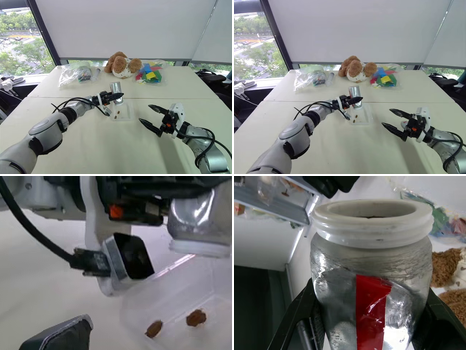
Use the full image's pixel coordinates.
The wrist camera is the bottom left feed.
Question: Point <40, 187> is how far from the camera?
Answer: 289 millimeters

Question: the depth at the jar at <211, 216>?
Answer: 193 millimeters

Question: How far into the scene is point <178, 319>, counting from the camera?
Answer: 267 millimeters

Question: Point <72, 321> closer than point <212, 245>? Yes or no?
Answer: yes

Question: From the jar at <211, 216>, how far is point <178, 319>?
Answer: 103 millimeters

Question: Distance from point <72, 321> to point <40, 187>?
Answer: 212 millimeters

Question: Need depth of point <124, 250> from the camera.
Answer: 253 millimeters

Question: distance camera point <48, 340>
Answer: 80 millimeters

